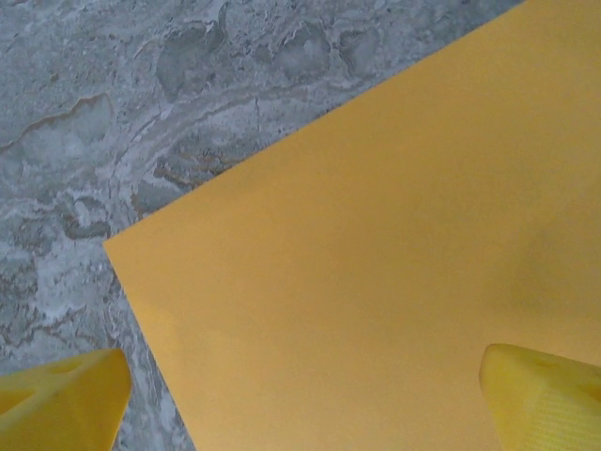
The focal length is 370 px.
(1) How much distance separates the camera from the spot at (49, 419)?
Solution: Somewhere near 6.7 cm.
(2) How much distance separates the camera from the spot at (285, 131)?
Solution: Somewhere near 12.0 cm.
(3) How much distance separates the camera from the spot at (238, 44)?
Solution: Somewhere near 12.1 cm.
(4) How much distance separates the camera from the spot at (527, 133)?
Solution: Somewhere near 9.7 cm.
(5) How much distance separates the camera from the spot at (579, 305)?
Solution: Somewhere near 9.9 cm.
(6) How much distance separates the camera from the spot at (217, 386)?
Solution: Somewhere near 14.2 cm.
